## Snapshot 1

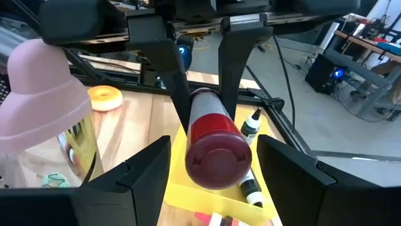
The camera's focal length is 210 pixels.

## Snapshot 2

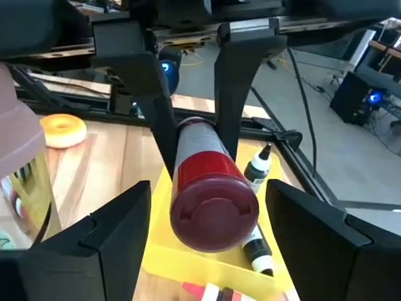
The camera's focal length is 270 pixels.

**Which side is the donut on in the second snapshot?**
left

